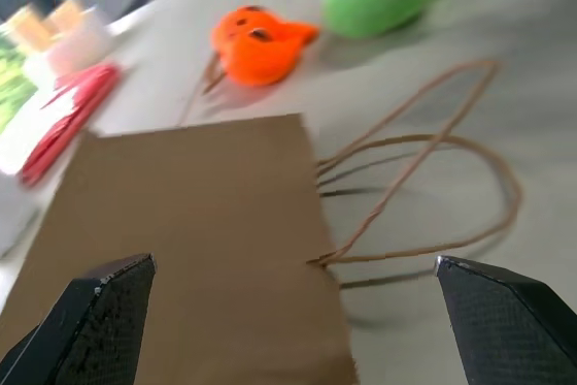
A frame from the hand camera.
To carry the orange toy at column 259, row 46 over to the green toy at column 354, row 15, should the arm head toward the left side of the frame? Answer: no
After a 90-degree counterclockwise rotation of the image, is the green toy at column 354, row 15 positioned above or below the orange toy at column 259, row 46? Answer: above
